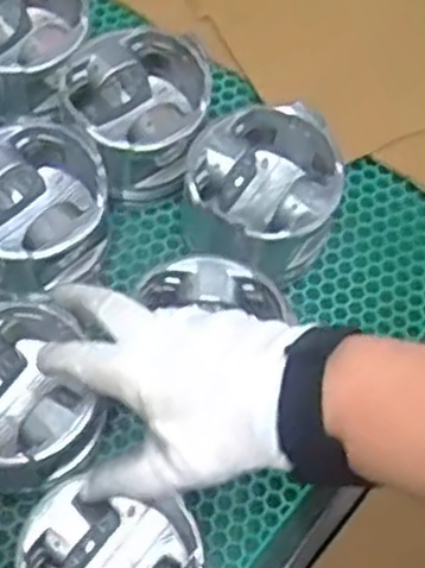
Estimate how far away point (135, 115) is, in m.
0.56
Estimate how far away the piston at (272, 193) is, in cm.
58.7
